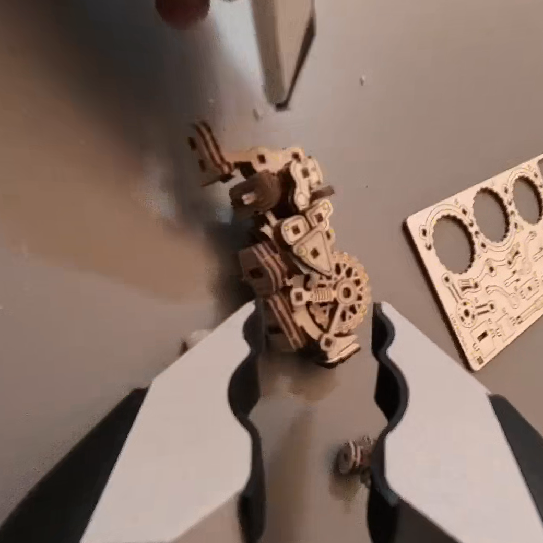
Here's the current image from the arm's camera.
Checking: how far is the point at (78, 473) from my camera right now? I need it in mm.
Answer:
~73 millimetres.
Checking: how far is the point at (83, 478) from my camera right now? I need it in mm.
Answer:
~72 millimetres.
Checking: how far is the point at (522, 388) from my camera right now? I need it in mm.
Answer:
~226 millimetres.
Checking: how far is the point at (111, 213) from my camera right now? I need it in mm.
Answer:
~163 millimetres.
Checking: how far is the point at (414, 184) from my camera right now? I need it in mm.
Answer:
~231 millimetres.
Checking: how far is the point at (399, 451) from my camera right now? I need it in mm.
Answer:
~71 millimetres.
